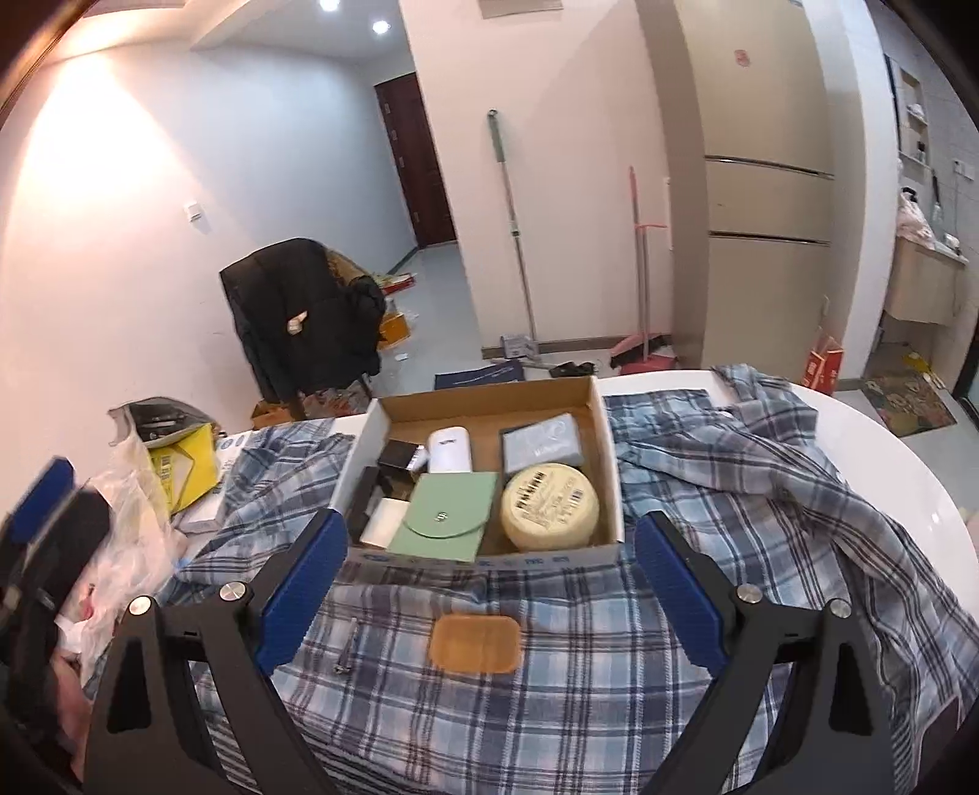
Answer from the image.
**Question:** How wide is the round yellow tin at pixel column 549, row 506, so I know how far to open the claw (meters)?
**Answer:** About 0.073 m

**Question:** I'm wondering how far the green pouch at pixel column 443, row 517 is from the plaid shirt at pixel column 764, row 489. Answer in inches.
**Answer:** About 10.6 in

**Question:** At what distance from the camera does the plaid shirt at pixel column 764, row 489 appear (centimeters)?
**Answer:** About 24.8 cm

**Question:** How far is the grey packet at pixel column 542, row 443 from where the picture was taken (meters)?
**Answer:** About 0.320 m

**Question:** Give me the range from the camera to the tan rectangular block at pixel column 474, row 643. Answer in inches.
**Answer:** About 8.6 in

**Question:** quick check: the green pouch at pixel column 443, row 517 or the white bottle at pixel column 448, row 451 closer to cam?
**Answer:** The green pouch

